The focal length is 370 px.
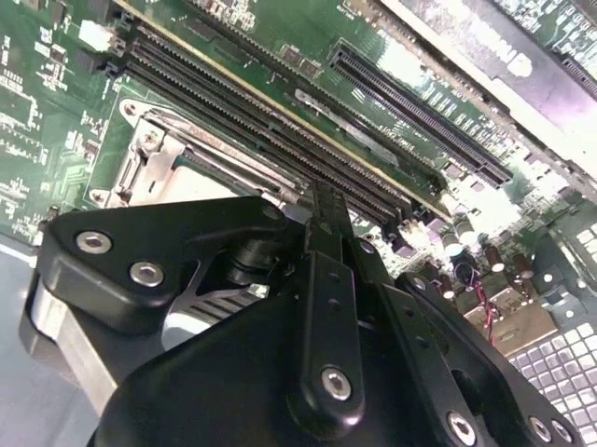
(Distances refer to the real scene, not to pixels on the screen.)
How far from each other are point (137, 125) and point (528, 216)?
18.6 cm

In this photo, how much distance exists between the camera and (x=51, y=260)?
66 mm

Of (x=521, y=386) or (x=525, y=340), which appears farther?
(x=525, y=340)

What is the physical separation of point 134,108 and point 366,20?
0.103 meters

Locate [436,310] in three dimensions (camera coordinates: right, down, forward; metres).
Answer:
(0.041, 0.026, 0.108)

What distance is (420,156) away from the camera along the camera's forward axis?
0.163m

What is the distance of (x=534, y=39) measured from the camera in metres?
0.070

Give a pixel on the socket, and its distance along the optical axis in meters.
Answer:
(153, 158), 0.166 meters

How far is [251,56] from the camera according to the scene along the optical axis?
141 mm

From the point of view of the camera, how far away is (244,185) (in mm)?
174

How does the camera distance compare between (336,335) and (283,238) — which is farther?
(283,238)

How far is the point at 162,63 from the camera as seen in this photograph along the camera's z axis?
0.143 m

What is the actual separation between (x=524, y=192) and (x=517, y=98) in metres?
0.112

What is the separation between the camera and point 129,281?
0.067m

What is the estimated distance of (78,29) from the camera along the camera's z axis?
0.463ft

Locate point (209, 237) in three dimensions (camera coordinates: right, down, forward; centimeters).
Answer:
(-2.2, 0.4, 9.1)

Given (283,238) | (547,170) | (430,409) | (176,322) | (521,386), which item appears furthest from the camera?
(176,322)

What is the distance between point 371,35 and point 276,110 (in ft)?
0.152
